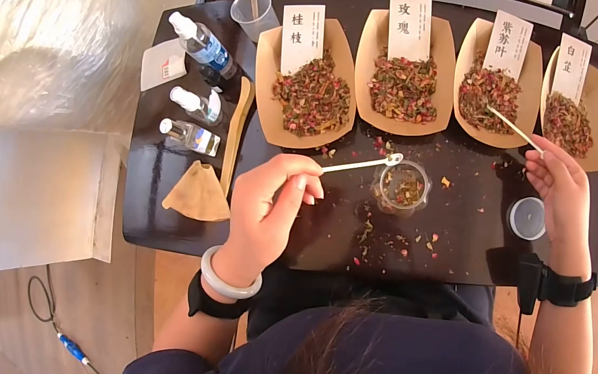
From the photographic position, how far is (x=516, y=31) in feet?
1.123

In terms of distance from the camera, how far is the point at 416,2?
0.369 m

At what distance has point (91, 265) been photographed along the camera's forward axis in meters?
1.243

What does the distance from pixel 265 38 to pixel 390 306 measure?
0.381 metres

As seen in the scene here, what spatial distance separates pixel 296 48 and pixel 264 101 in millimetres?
84

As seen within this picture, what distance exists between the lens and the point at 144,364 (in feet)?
0.888

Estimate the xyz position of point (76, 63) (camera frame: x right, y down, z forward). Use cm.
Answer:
(-41.7, -23.2, 48.1)

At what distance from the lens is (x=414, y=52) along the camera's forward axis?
0.390 meters

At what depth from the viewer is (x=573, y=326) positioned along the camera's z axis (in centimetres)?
23.5

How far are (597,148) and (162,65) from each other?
0.659m

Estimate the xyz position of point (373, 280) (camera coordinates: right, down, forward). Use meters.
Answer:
(0.091, 0.116, 0.390)

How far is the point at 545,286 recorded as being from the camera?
284 mm

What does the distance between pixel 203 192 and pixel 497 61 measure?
17.12 inches

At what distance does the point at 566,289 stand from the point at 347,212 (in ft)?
1.121

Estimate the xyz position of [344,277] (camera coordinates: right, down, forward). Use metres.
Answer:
(0.056, 0.113, 0.402)

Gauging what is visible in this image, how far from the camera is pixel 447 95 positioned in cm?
36.6

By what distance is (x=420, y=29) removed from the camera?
37.9cm

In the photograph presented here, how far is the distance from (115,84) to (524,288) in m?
0.768
